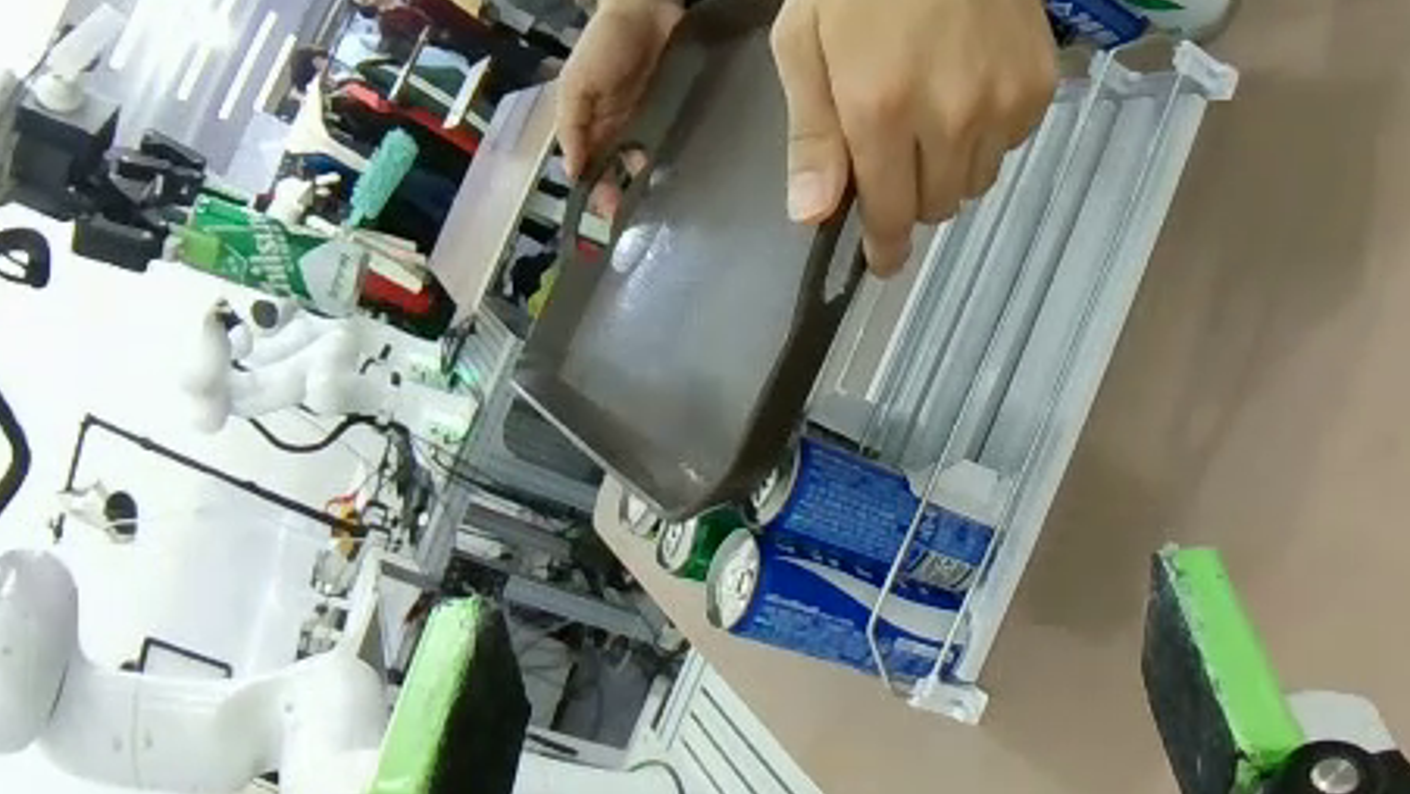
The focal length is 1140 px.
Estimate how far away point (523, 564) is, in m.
3.026
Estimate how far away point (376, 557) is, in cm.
275.5
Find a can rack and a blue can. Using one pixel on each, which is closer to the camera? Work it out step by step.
Can rack: pixel (980, 370), depth ≈ 67.9 cm
Blue can: pixel (833, 507), depth ≈ 54.0 cm
Depths: 54.0 < 67.9
Closer: blue can
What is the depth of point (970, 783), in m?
0.546
